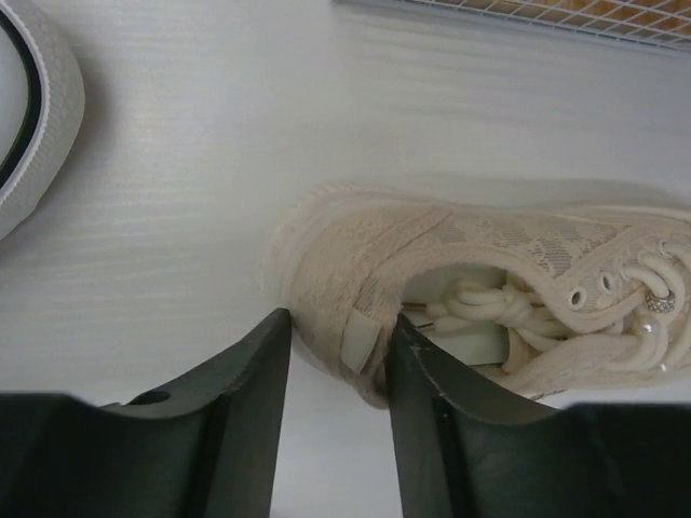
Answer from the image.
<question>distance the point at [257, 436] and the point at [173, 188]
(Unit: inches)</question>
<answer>4.8 inches.</answer>
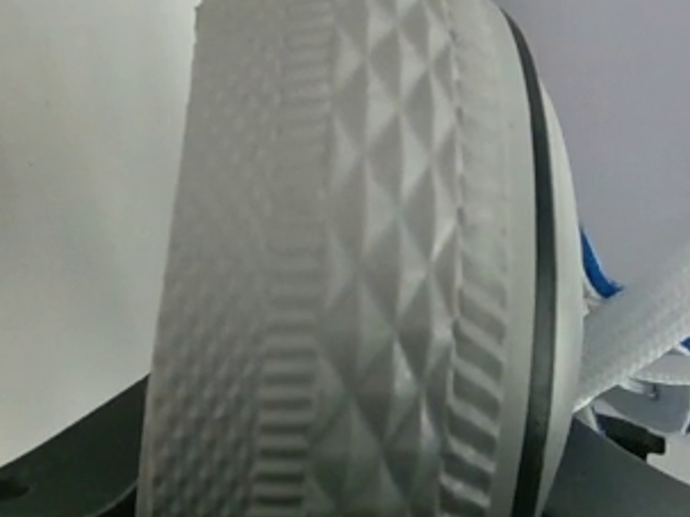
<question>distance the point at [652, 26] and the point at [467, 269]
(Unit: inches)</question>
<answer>27.3 inches.</answer>
